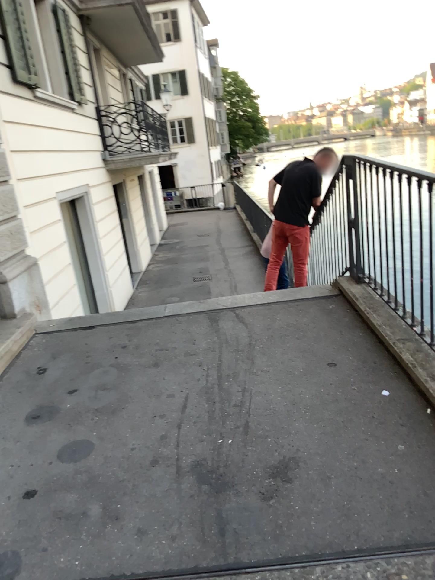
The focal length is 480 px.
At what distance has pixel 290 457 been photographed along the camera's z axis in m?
2.24

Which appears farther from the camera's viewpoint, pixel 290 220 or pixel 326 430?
pixel 290 220

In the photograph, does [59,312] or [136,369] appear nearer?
[136,369]

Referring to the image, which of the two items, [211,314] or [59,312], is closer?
[211,314]

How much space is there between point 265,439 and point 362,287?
1708 mm

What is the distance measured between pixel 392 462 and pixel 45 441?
1.75m

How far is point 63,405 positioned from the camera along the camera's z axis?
289 centimetres

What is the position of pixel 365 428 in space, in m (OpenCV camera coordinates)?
(0.73, 0.69, 2.38)

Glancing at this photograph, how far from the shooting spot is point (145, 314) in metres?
4.20

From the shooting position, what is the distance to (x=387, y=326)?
3129 millimetres

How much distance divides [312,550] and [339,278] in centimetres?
259

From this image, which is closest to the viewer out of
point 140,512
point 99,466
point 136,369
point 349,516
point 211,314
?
point 349,516

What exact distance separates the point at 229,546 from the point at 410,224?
2036 millimetres

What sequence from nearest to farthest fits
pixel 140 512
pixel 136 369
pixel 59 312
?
1. pixel 140 512
2. pixel 136 369
3. pixel 59 312

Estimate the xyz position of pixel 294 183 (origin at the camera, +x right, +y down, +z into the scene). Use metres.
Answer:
(0.77, -1.06, 4.88)

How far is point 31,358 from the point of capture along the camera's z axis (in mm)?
3604

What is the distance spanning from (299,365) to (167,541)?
145cm

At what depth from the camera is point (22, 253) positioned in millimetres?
4449

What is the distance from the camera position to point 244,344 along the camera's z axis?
11.2 ft

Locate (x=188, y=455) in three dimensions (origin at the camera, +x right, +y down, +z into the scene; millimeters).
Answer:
(-147, 812, 2334)

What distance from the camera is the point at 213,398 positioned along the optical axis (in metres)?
2.78

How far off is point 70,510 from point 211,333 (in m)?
1.81

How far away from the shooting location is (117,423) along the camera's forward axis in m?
2.64
